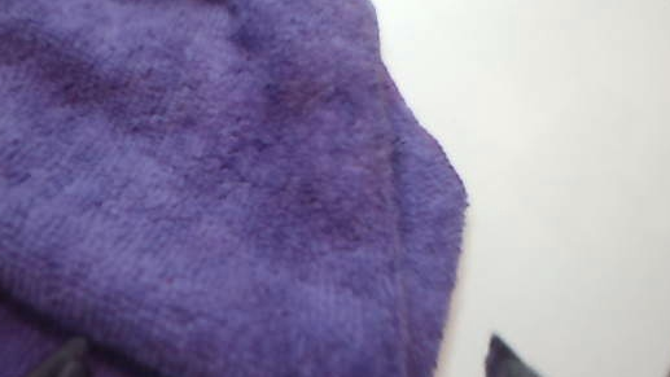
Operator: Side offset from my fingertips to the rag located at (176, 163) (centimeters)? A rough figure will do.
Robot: 4 cm left.
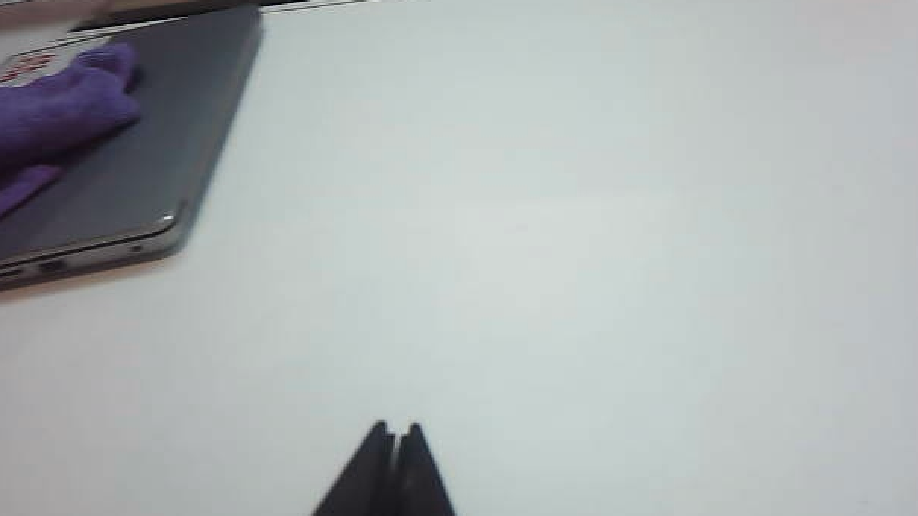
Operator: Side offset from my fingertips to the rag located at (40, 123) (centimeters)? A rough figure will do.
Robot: 25 cm left.
